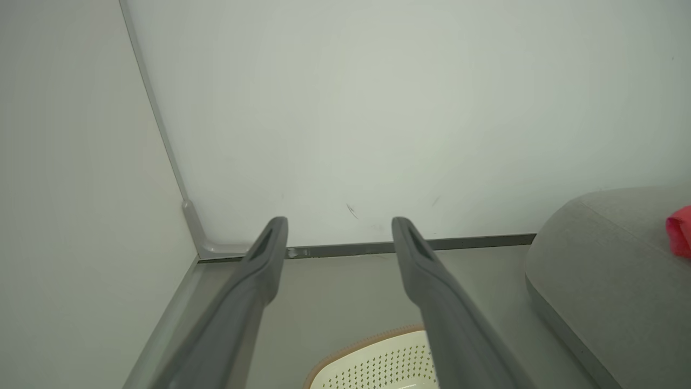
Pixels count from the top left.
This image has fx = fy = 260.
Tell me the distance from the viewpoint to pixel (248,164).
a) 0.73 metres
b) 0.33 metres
a
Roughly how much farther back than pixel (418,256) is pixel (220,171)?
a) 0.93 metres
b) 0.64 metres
b
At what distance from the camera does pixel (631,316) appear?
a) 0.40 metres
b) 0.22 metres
a
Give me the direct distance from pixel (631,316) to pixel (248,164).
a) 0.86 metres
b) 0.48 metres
a
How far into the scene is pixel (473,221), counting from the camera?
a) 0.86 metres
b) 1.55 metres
a
